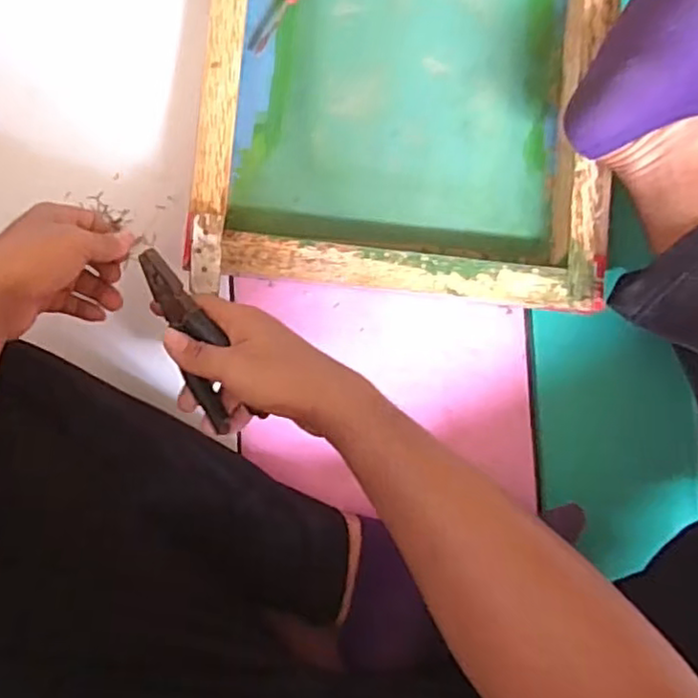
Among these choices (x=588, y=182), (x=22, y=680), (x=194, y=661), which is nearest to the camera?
(x=22, y=680)

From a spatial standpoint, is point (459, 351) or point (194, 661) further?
point (459, 351)

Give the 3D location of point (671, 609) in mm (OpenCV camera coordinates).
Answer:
(229, 187, 540)

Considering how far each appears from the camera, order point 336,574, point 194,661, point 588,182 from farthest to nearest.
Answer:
point 588,182 > point 336,574 > point 194,661

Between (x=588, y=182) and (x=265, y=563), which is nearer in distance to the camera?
(x=265, y=563)

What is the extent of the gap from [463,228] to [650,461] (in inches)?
10.65

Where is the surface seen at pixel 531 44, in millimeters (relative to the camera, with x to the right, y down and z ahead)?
(169, -291, 644)

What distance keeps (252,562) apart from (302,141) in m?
0.371

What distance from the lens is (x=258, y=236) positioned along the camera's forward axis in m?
0.563

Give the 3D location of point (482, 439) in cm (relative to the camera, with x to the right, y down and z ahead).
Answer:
(11.7, 8.1, 64.0)

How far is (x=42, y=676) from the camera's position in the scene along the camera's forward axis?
1.517ft

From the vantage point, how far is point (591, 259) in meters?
0.620

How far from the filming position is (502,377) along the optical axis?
639 mm

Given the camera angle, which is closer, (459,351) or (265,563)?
(265,563)

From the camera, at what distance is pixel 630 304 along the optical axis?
0.598 m

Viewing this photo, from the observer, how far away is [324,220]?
62.6cm

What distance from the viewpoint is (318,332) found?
0.614 metres

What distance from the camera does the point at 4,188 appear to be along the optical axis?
0.551 metres

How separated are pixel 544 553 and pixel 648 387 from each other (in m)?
0.320

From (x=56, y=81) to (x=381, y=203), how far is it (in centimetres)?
32.2

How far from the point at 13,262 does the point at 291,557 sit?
322 millimetres

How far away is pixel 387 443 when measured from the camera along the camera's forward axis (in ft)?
1.365

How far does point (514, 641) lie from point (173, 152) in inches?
18.18
